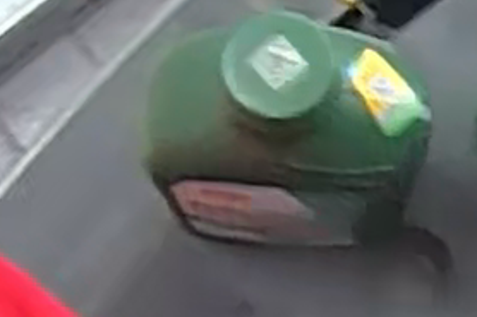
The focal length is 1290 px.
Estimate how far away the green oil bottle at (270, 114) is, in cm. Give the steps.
Opposite edges: (144, 129), (431, 129)
Actual size ~ 12.0 cm
Apparent size = 431 - 144 = 287 px
Distance = focal length * actual size / apparent size = 1290 * 12.0 / 287 = 53.9 cm
